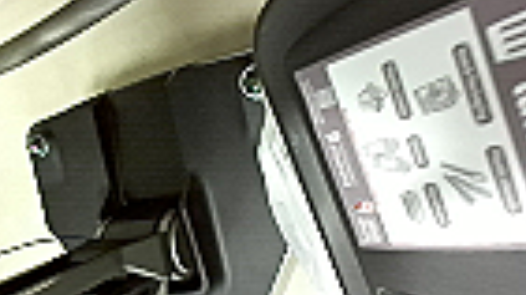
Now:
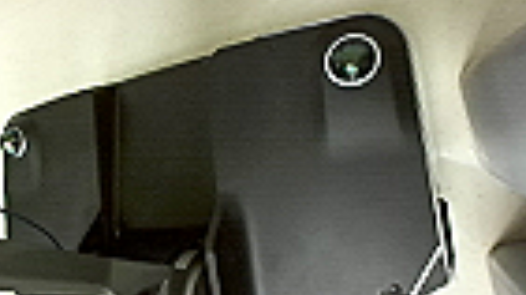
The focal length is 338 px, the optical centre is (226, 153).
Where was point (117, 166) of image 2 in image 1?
[116, 155]
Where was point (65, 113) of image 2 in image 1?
[73, 120]
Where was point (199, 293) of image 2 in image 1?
[180, 236]
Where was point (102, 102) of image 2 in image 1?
[99, 110]
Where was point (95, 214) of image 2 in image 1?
[106, 192]
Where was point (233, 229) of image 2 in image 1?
[197, 191]
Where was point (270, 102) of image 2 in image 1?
[210, 109]
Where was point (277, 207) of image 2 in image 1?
[222, 176]
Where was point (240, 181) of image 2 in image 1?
[198, 162]
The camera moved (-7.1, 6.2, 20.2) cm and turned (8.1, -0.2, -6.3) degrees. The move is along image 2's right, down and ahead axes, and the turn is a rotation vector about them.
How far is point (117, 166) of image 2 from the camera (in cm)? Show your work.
Same point in image 1: (116, 155)
Lens distortion: small
Without the rotation = (116, 155) rotated by (-8.1, 0.2, 6.3) degrees = (114, 191)
Shift in y = 191 - 166 = 25 px
Pixels from centre = 191 - 153 = 38 px
Depth = (focal length · move down - pixels from centre · move ahead) / shift = (338 · 6.2 - 38 · 20.2) / 25 = (2095.6 - 767.6) / 25 = 1328 / 25 = 53.1 cm
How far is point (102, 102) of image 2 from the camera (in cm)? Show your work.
Same point in image 1: (99, 110)
Lens distortion: small
Without the rotation = (99, 110) rotated by (-8.1, 0.2, 6.3) degrees = (105, 145)
Shift in y = 145 - 102 = 43 px
Pixels from centre = 145 - 153 = -8 px
Depth = (focal length · move down - pixels from centre · move ahead) / shift = (338 · 6.2 - (-8) · 20.2) / 43 = (2095.6 - (-161.6)) / 43 = 2257.2 / 43 = 52.5 cm
